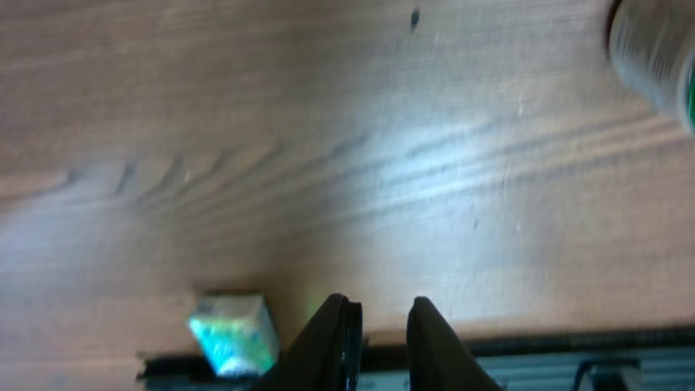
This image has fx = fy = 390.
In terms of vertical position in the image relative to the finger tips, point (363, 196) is further up.
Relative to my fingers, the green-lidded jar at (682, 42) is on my right.
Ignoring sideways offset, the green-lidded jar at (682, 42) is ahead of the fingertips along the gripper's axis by 7.3 cm.
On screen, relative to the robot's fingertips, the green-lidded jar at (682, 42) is higher.
